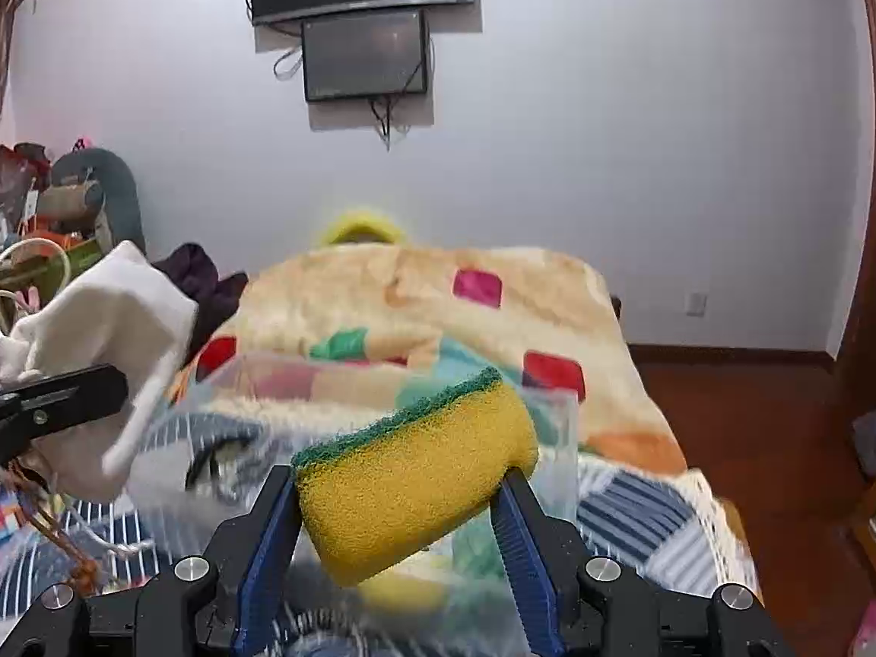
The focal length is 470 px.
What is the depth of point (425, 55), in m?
1.188
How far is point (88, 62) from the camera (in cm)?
128.7
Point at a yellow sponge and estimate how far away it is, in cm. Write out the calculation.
Position in the image: (391, 487)
Edges: (391, 416), (446, 533)
Size in the image = √((446 − 391)² + (533 − 416)²) = 129 px
True size ≈ 3.1 cm
Distance from the camera = focal length × true size / size in the image = 470 × 3.1 / 129 = 11.3 cm
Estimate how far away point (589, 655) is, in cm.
6.1
